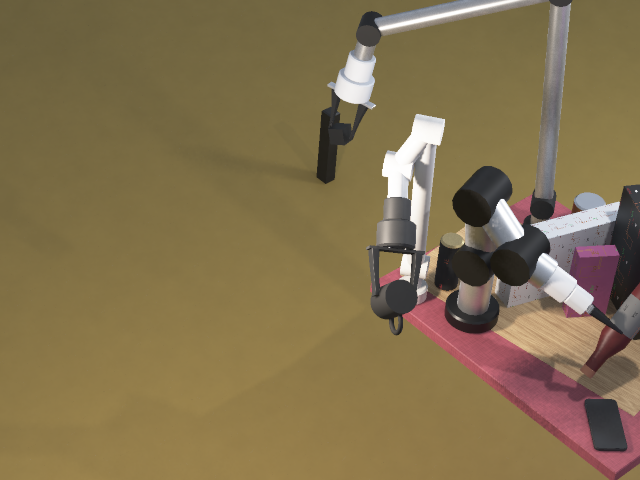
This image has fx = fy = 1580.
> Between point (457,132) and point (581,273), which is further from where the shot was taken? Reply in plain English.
Point (457,132) lies farther out.
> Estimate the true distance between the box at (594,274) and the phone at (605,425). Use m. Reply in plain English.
roughly 0.36 metres
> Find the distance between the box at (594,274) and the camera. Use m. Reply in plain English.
3.44 metres or so.
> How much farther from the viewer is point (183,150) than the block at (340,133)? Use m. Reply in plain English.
It's 1.29 metres deeper.
